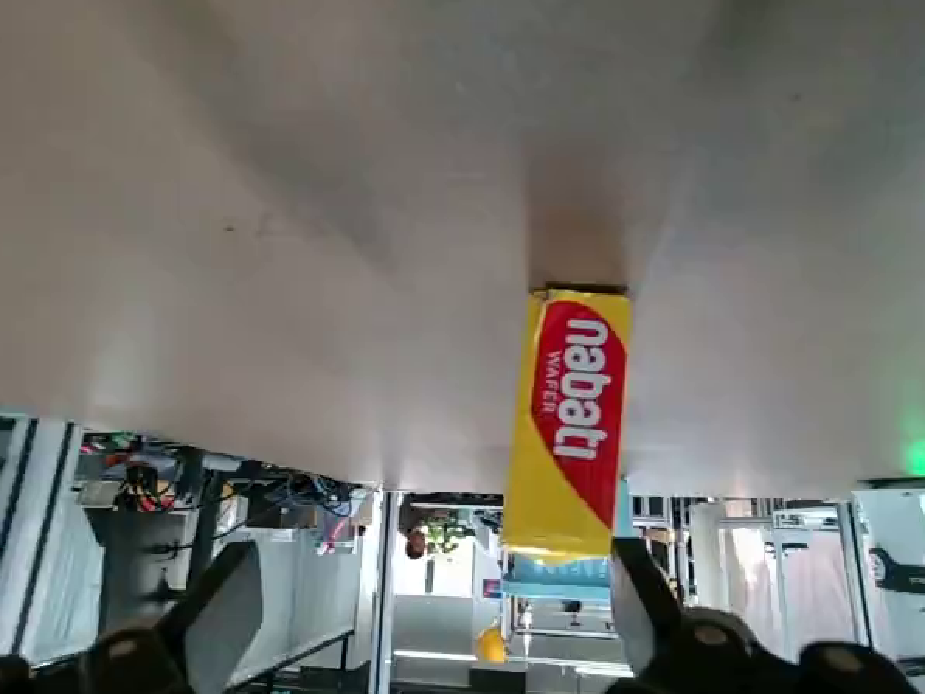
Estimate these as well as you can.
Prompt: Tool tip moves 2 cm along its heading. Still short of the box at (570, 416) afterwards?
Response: Yep.

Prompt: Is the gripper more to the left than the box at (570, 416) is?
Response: Yep.

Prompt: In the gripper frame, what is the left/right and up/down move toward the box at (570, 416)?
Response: Right: 4.0 cm; up: 2.2 cm.

